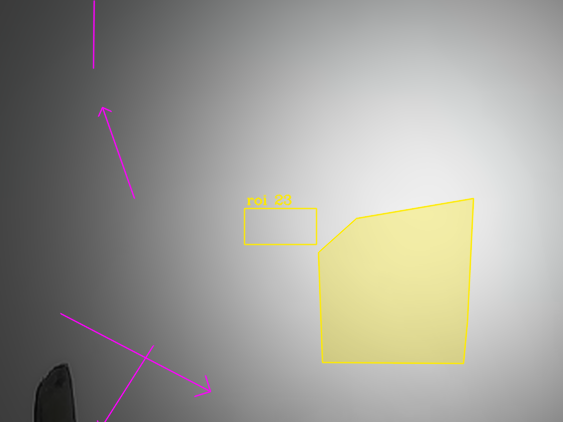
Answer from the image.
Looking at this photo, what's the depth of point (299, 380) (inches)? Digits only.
11.1
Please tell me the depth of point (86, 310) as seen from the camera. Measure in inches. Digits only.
11.6
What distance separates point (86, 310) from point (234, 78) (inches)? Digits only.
3.3
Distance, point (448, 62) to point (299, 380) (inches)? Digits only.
4.3
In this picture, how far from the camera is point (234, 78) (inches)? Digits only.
12.9
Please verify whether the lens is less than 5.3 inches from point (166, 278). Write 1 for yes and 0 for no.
0
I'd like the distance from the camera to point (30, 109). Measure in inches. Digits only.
12.9
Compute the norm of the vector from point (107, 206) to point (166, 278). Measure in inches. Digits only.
1.1
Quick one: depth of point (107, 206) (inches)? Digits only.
12.2
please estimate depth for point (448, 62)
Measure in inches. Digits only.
12.9
